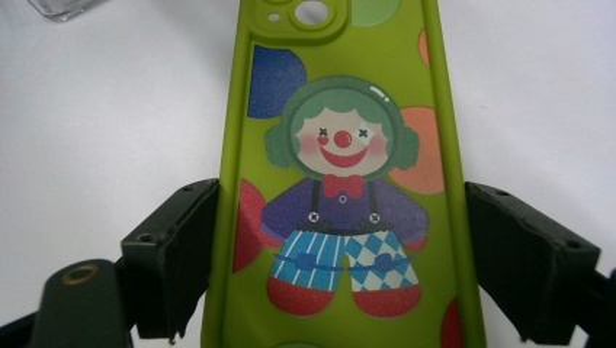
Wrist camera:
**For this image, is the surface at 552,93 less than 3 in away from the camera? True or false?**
False.

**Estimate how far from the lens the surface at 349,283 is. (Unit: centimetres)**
Roughly 7.5 cm.

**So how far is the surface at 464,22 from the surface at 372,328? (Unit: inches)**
Roughly 5.9 in.

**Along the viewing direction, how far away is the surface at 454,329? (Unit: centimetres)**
Roughly 7.2 cm.

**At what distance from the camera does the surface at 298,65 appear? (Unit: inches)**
Roughly 3.7 in.

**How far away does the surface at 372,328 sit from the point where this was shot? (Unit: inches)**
Roughly 2.8 in.

